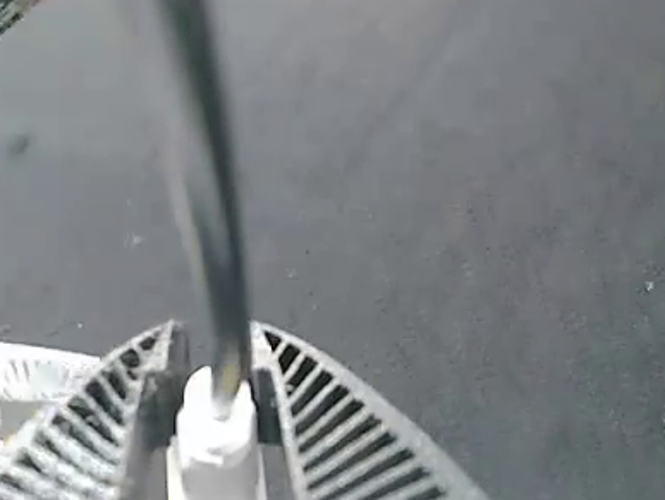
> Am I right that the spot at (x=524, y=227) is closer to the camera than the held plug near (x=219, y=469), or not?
No.
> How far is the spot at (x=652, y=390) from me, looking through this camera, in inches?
Around 9.1 inches.
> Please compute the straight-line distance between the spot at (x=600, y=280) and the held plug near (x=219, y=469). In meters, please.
Around 0.183 meters.
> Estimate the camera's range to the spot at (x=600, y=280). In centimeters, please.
Around 26.2 centimeters.
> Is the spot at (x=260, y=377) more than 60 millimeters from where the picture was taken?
Yes.
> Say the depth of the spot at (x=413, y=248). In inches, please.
Around 12.0 inches.
